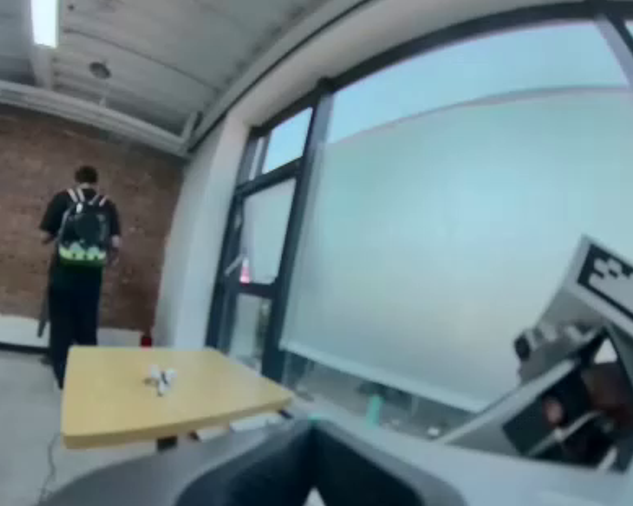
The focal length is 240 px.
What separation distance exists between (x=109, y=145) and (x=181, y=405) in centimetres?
319.2

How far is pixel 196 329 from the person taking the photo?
6.245 ft

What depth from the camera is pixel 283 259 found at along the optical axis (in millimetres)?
1441

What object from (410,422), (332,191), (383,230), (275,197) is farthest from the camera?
(275,197)

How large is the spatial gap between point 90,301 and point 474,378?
2.434 metres

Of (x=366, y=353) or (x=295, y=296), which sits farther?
(x=295, y=296)

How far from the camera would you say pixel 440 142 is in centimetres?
106.9

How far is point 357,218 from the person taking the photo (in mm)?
1285

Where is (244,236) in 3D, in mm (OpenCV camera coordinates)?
(-622, -152, 2112)

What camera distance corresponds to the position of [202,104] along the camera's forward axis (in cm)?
245.2

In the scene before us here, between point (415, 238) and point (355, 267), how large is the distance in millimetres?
325

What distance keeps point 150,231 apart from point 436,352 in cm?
311.1

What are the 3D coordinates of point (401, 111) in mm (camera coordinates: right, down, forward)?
(460, -791, 1269)

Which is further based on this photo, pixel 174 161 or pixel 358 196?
pixel 174 161

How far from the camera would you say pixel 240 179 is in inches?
88.27

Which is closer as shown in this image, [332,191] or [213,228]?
[332,191]

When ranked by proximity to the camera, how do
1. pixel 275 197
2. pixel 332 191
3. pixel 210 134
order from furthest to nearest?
pixel 210 134 > pixel 275 197 > pixel 332 191

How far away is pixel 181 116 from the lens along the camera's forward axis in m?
2.605

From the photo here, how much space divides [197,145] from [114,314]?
2251 mm

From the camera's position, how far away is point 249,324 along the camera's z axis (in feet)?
5.992

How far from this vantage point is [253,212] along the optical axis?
6.914ft

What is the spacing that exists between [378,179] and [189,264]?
1.588 m

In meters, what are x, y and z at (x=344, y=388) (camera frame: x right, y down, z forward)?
(0.145, 0.679, 1.113)
